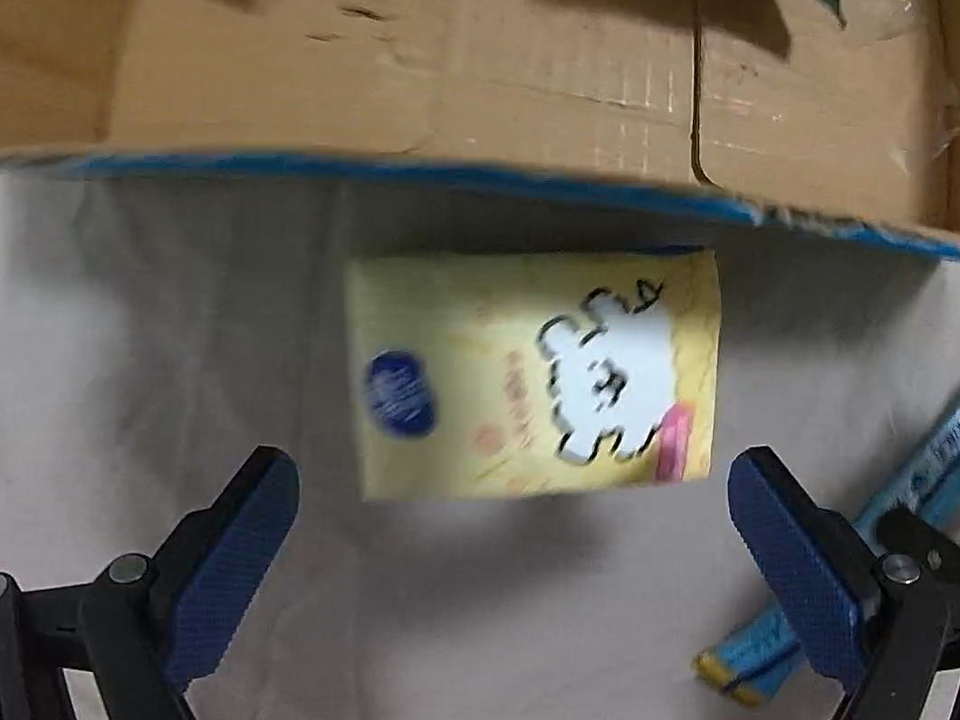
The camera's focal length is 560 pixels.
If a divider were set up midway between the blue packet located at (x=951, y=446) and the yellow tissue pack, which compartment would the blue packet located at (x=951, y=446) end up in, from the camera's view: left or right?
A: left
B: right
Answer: B
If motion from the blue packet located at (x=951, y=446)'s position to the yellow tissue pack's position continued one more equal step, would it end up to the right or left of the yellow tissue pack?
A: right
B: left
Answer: B
